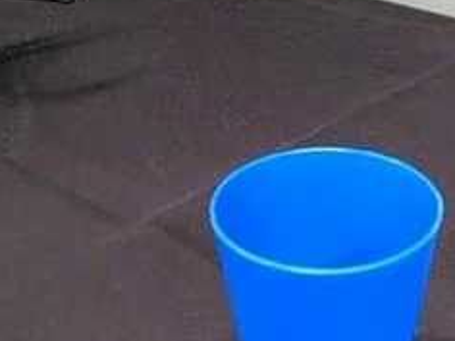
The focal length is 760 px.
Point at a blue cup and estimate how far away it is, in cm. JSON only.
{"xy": [324, 230], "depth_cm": 24.5}
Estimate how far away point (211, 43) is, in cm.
55.6
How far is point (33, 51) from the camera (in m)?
0.554
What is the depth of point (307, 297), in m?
0.185
